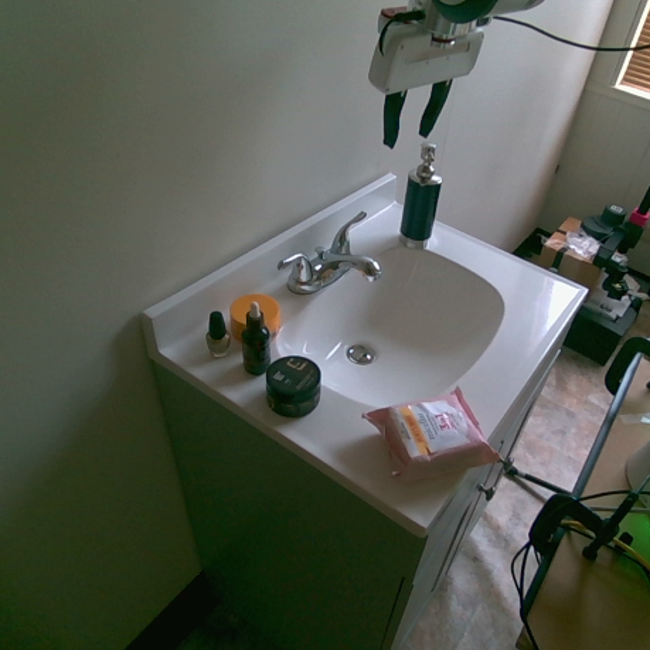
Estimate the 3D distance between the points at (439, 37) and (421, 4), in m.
0.049
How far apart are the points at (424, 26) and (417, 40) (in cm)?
2.0
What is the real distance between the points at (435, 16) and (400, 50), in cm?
6.3
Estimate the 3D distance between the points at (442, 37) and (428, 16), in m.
0.039
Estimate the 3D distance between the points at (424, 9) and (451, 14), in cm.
12.5
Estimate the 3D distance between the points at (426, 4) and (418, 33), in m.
0.034
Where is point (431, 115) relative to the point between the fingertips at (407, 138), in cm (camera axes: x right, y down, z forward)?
3.9, -3.5, -0.2
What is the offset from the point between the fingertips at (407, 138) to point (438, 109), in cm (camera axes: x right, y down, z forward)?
4.9, -4.2, -0.9
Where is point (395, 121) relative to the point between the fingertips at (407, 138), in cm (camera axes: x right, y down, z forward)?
-1.8, -0.1, -6.6
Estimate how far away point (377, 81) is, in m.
0.759
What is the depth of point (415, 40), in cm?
74.0
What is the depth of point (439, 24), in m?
0.734
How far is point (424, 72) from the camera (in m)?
0.795
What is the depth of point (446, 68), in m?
0.825
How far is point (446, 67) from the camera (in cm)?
82.3
